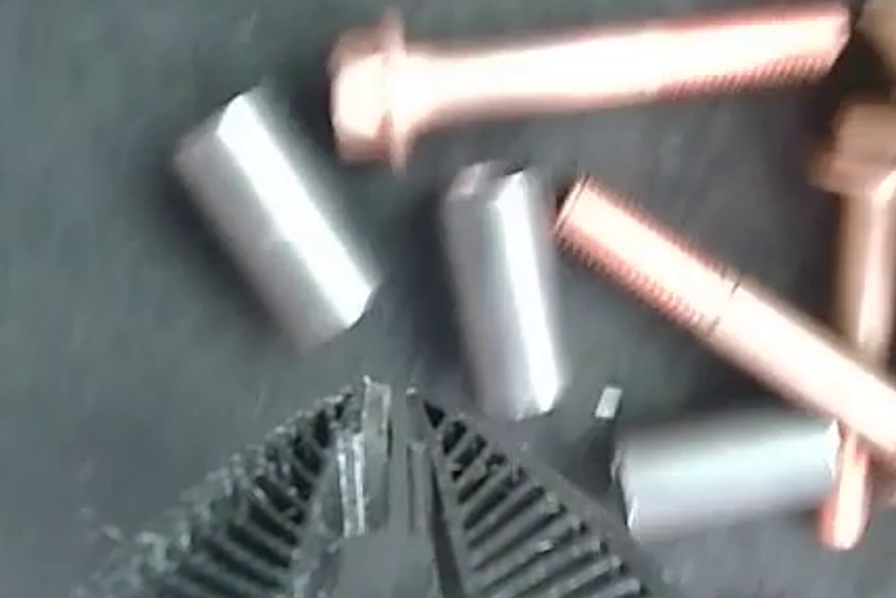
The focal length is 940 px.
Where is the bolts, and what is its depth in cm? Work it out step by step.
Pixel: (586, 67)
Opposite edges: (329, 94), (818, 76)
Size in pixels = sqrt((818 - 329)^2 + (94 - 76)^2) = 489 px
Actual size: about 7.7 cm
Distance = focal length * actual size / size in pixels = 940 * 7.7 / 489 = 14.8 cm
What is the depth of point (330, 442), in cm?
11.9
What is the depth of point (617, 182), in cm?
15.8
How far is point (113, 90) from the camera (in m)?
0.155
